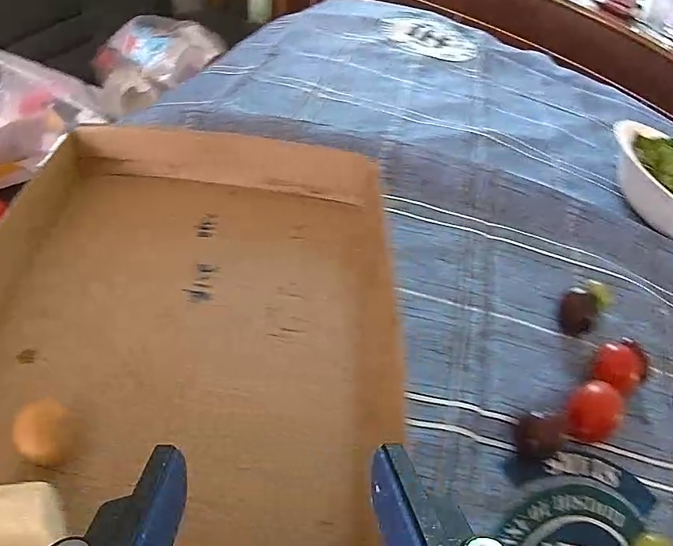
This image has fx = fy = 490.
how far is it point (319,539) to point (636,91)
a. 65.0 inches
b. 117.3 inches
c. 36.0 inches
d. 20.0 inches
c.
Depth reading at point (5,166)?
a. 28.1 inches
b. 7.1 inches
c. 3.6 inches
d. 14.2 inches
a.
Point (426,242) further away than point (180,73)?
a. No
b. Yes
a.
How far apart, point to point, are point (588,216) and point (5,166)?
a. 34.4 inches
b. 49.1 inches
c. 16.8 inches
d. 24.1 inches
a.
